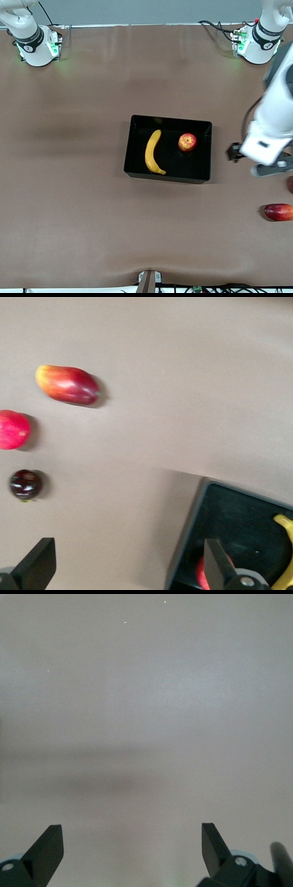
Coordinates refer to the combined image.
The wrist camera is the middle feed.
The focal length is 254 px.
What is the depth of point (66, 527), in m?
0.528
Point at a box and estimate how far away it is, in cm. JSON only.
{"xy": [192, 545], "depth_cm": 50.5}
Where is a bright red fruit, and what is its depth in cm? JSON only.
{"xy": [5, 429], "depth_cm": 45.2}
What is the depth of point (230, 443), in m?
0.479
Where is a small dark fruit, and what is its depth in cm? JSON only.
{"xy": [25, 484], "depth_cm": 47.4}
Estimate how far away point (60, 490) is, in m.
0.522
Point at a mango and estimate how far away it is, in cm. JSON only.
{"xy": [67, 384], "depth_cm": 44.1}
